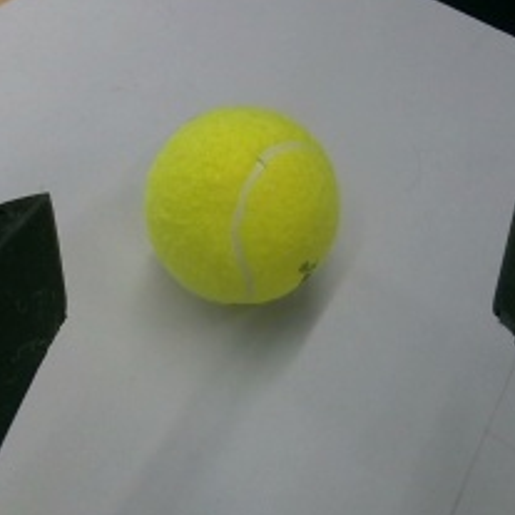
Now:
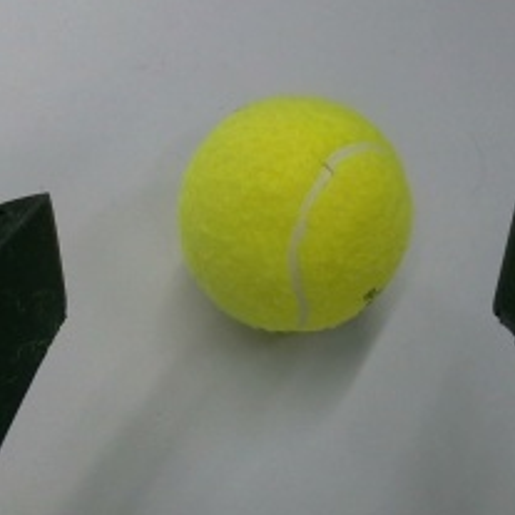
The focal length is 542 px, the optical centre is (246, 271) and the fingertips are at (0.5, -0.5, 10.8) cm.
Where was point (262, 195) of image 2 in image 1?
[208, 185]
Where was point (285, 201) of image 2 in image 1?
[227, 189]
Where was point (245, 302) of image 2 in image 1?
[199, 275]
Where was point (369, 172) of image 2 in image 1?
[296, 165]
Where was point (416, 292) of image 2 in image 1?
[359, 272]
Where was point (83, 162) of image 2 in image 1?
[67, 171]
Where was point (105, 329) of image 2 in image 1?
[87, 311]
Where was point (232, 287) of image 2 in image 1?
[188, 263]
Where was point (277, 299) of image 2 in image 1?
[224, 271]
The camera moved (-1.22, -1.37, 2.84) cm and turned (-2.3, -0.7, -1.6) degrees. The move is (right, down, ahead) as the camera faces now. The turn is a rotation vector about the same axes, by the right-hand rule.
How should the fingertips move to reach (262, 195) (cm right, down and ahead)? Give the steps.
Same point in image 1: (208, 185)
Lens distortion: small
Without the rotation = (208, 185) rotated by (2.3, 0.7, 1.6) degrees = (217, 162)
Shift in x = 217 - 262 = -45 px
Pixels from centre = 217 - 246 = -29 px
Depth = (focal length * move right - pixels from centre * move ahead) / shift = (542 * (-1.22) - (-29) * 2.84) / (-45) = (-661.24 - (-82.36)) / (-45) = -578.88 / (-45) = 12.9 cm
Right of the camera = (x - centre x) * depth / focal length = (262 - 246) * 12.9 / 542 = 0.4 cm
Down from the camera = (y - centre y) * depth / focal length = (195 - 271) * 12.9 / 542 = -1.8 cm
From the fingertips = (right, down, depth) - fingertips = (0.4, -1.8, 12.9) - (0.5, -0.5, 10.8) = (-0.1, -1.3, 2.1) cm
If I closed now, would that point be between the fingertips? no
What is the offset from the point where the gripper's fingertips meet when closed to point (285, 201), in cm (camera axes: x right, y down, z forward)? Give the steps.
Same point in image 1: (227, 189)
Lens distortion: small
Without the rotation = (227, 189) rotated by (2.3, 0.7, 1.6) degrees = (236, 166)
Shift in x = 236 - 285 = -49 px
Pixels from centre = 236 - 246 = -10 px
Depth = (focal length * move right - pixels from centre * move ahead) / shift = (542 * (-1.22) - (-10) * 2.84) / (-49) = (-661.24 - (-28.4)) / (-49) = -632.84 / (-49) = 12.9 cm
Right of the camera = (x - centre x) * depth / focal length = (285 - 246) * 12.9 / 542 = 0.9 cm
Down from the camera = (y - centre y) * depth / focal length = (201 - 271) * 12.9 / 542 = -1.7 cm
From the fingertips = (right, down, depth) - fingertips = (0.9, -1.7, 12.9) - (0.5, -0.5, 10.8) = (0.4, -1.2, 2.1) cm
If I closed now, would that point be between the fingertips? no
